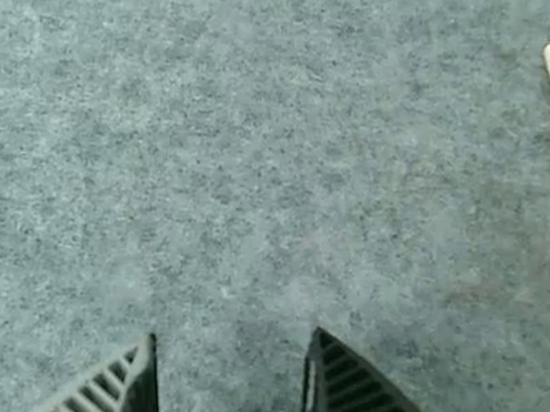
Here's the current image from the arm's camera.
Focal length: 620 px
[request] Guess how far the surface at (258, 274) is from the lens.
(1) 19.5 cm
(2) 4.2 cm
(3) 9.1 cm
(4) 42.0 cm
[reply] 1
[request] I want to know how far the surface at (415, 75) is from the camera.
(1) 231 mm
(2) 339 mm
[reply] 1
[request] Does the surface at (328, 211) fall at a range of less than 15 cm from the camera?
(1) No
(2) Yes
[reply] 1
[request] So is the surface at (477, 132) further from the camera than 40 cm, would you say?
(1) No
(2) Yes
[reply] 1
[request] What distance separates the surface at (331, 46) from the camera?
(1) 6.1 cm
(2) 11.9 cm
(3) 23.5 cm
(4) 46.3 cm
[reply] 3
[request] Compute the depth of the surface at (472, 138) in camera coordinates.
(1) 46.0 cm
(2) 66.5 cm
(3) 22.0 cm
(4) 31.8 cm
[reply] 3
